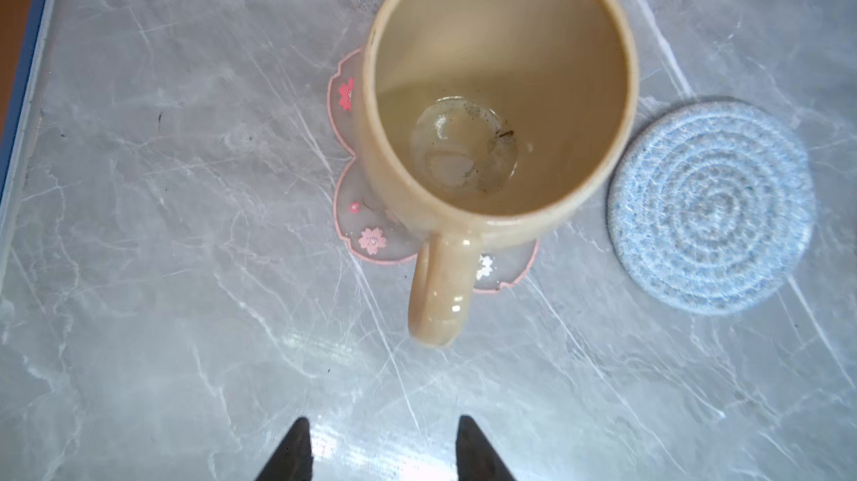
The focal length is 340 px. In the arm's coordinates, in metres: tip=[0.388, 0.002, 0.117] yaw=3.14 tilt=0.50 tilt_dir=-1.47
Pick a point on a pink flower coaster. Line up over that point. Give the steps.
Pink flower coaster: pixel (374, 235)
Spot straight below the gripper: (390, 342)
Error right in the picture ≈ -0.009 m
Error up in the picture ≈ 0.059 m
Picture right, in the arm's axes = (cos(yaw), sin(yaw)) = (cos(3.14), sin(3.14)) = (-1.000, 0.002)
Picture up, in the arm's axes = (-sin(yaw), cos(yaw)) = (-0.002, -1.000)
Move = error right × picture right + error up × picture up = -0.009 × (-1.000, 0.002) + 0.059 × (-0.002, -1.000) = (0.009, -0.059) m
New position = tip + move = (0.388, 0.002) + (0.009, -0.059) = (0.397, -0.057) m
Distance to move = √(0.009² + (-0.059)²) = 0.060 m
Lined up before the move (within 0.02 m)? 0.060 ≥ 0.02, so no
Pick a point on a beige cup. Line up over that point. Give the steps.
Beige cup: pixel (495, 97)
Spot straight below the gripper: (390, 342)
Error right in the picture ≈ 0.057 m
Error up in the picture ≈ 0.126 m
Picture right, in the arm's axes = (cos(yaw), sin(yaw)) = (cos(3.14), sin(3.14)) = (-1.000, 0.002)
Picture up, in the arm's axes = (-sin(yaw), cos(yaw)) = (-0.002, -1.000)
Move = error right × picture right + error up × picture up = 0.057 × (-1.000, 0.002) + 0.126 × (-0.002, -1.000) = (-0.057, -0.126) m
New position = tip + move = (0.388, 0.002) + (-0.057, -0.126) = (0.331, -0.124) m
Distance to move = √((-0.057)² + (-0.126)²) = 0.138 m
Lined up before the move (within 0.02 m)? 0.138 ≥ 0.02, so no
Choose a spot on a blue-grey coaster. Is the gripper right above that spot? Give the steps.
Blue-grey coaster: pixel (710, 197)
Spot straight below the gripper: (390, 342)
Error right in the picture ≈ 0.174 m
Error up in the picture ≈ 0.076 m
Picture right, in the arm's axes = (cos(yaw), sin(yaw)) = (cos(3.14), sin(3.14)) = (-1.000, 0.002)
Picture up, in the arm's axes = (-sin(yaw), cos(yaw)) = (-0.002, -1.000)
Move = error right × picture right + error up × picture up = 0.174 × (-1.000, 0.002) + 0.076 × (-0.002, -1.000) = (-0.174, -0.076) m
New position = tip + move = (0.388, 0.002) + (-0.174, -0.076) = (0.214, -0.074) m
Distance to move = √((-0.174)² + (-0.076)²) = 0.190 m
Lined up (within 0.02 m)? 0.190 ≥ 0.02, so no
